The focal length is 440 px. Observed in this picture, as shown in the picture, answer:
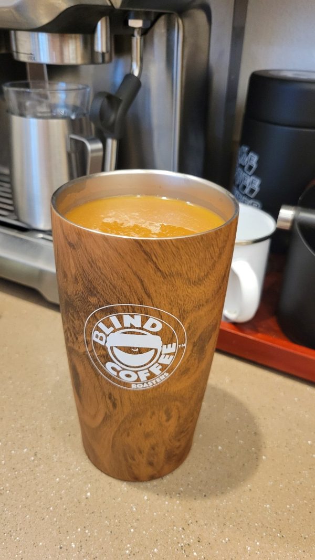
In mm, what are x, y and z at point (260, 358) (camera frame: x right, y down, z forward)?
(109, 83, 463)

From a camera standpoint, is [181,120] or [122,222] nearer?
[122,222]

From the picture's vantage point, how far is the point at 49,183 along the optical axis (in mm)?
523

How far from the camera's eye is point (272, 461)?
367 millimetres

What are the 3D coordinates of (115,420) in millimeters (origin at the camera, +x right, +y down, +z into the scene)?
(-30, 100, 311)

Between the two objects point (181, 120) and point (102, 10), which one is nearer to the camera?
point (102, 10)

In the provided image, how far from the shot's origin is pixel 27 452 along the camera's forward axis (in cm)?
37

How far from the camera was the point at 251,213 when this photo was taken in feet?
1.71

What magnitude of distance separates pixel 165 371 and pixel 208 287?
0.06 meters

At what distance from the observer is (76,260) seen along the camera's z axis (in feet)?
0.82

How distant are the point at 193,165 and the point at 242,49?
0.61 feet

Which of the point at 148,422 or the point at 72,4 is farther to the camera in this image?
the point at 72,4

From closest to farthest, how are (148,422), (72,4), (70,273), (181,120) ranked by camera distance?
(70,273)
(148,422)
(72,4)
(181,120)

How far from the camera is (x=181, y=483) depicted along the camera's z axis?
1.13 feet

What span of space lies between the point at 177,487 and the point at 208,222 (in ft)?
0.68

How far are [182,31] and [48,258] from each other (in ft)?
0.98

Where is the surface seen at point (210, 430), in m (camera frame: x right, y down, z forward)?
(0.05, 0.14, 0.39)

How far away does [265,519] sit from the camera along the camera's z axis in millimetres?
322

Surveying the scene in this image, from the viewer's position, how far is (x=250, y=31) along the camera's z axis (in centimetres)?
60

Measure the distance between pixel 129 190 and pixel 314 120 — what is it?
29 cm

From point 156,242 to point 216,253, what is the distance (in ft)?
0.13

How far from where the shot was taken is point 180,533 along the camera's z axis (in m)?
0.31

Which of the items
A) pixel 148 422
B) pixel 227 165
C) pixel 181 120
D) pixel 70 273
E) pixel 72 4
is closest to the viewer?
pixel 70 273
